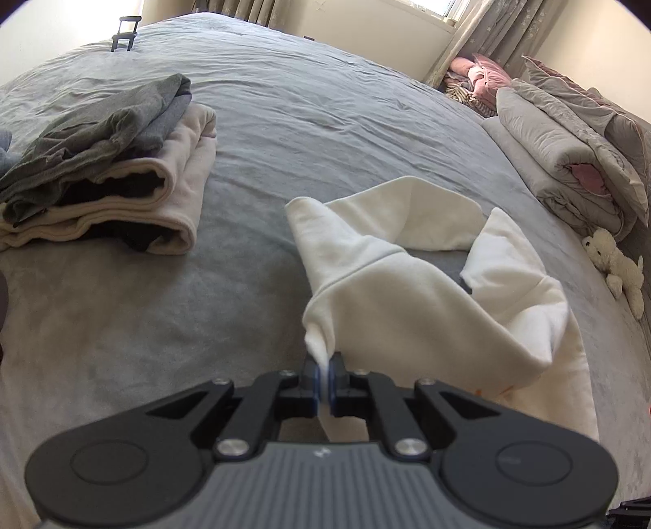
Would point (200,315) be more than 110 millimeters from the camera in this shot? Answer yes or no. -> Yes.
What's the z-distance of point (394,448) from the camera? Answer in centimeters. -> From the viewpoint of this photo, point (394,448) is 5.9 centimeters away.
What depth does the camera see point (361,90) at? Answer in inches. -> Point (361,90) sits 27.4 inches from the camera.
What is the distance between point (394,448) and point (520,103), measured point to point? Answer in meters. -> The direct distance between point (394,448) and point (520,103) works out to 1.281 meters.
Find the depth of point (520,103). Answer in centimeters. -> The camera sees point (520,103) at a depth of 81.0 centimeters.
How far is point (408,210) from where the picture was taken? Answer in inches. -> The camera sees point (408,210) at a depth of 11.7 inches.
